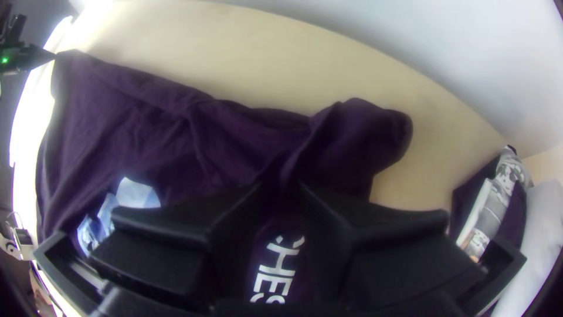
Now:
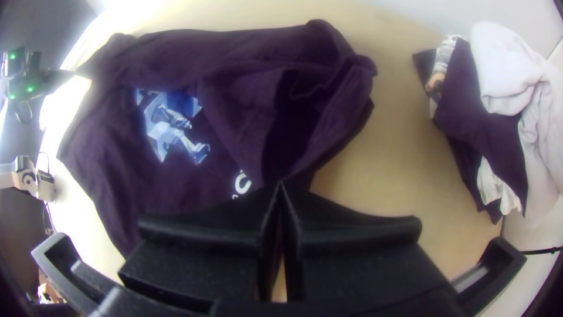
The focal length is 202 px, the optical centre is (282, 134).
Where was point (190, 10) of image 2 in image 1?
[130, 48]
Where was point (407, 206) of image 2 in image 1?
out of view
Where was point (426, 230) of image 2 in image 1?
out of view
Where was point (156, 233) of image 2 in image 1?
on the gripper
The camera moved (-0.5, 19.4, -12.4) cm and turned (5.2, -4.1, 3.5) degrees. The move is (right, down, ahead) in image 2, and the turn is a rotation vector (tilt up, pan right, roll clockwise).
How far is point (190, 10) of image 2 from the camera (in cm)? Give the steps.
Match in image 1: (130, 48)
Lens distortion: too large to triangulate
Depth by eye: about 36.9 cm
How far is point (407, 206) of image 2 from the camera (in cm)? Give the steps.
Match in image 1: out of view, so can't triangulate
Depth by eye: about 19.7 cm
